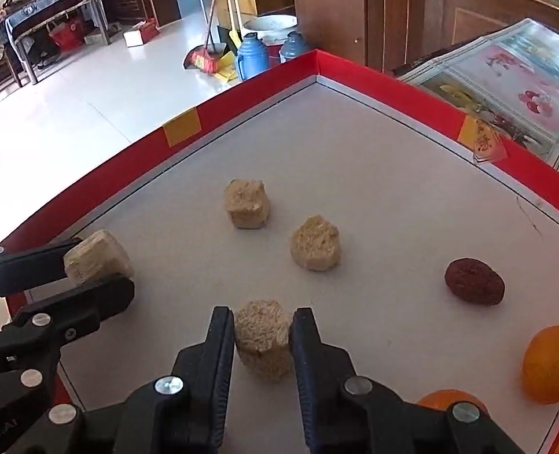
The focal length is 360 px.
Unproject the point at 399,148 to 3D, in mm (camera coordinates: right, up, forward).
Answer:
(75, 48, 210)

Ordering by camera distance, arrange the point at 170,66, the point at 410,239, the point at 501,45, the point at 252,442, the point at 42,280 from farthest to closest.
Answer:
the point at 170,66 → the point at 501,45 → the point at 410,239 → the point at 42,280 → the point at 252,442

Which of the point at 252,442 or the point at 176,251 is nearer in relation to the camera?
the point at 252,442

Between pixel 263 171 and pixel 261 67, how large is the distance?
4.851ft

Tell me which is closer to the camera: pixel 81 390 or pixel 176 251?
pixel 81 390

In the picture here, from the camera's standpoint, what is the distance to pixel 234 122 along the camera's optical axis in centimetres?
22.8

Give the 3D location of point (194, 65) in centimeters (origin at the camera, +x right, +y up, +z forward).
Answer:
(-52.8, 102.5, 205.4)

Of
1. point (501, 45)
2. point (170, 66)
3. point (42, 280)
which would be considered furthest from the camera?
point (170, 66)

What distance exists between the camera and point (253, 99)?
23.0 cm

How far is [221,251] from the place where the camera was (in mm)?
169

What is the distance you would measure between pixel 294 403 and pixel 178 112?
71.26 inches

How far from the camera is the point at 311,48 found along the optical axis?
5.031 ft

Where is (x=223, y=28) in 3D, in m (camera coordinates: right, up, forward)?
(-0.333, 1.236, 1.950)

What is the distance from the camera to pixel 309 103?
0.794 ft

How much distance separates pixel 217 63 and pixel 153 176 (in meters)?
1.980

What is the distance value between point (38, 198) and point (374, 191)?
67.65 inches

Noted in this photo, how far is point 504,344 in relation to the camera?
12.8 cm

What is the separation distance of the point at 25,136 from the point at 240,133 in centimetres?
235.6

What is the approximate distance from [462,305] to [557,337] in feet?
0.159

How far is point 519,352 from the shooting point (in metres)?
0.125

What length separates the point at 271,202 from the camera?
0.187 m

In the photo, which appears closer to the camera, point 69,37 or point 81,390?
point 81,390

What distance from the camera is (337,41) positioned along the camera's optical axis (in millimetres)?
1399
